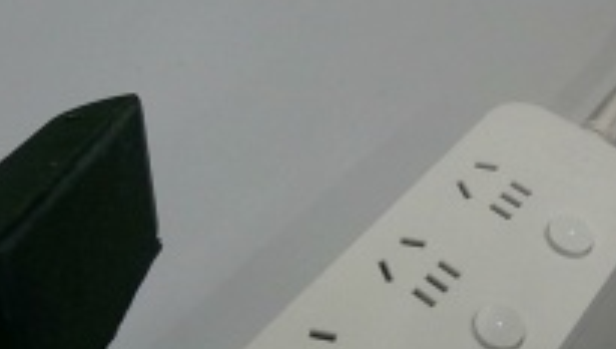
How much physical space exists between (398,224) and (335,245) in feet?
0.129

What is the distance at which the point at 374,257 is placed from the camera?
20.3 centimetres

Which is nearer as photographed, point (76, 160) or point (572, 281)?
point (76, 160)

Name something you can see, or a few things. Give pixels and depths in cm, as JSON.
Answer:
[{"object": "power strip", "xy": [446, 329], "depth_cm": 18.7}]

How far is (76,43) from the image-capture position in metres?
0.327

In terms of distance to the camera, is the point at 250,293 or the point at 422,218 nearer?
the point at 422,218

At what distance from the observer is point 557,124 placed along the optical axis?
235 millimetres

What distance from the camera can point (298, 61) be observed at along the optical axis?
31.3 cm

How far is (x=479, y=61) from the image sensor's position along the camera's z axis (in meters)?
0.308

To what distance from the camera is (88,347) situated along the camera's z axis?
0.086 metres

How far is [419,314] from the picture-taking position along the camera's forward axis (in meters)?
0.190

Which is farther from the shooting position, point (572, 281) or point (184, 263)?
point (184, 263)

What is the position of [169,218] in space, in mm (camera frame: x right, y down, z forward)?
(-52, 17, 255)

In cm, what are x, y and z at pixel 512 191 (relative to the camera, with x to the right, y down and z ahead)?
(7.0, 0.6, 21.7)

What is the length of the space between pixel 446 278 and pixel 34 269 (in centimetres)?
14.4

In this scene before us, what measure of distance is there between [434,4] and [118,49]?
16.1 centimetres

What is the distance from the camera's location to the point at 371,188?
0.261 m

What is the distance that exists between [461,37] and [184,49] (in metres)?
0.136
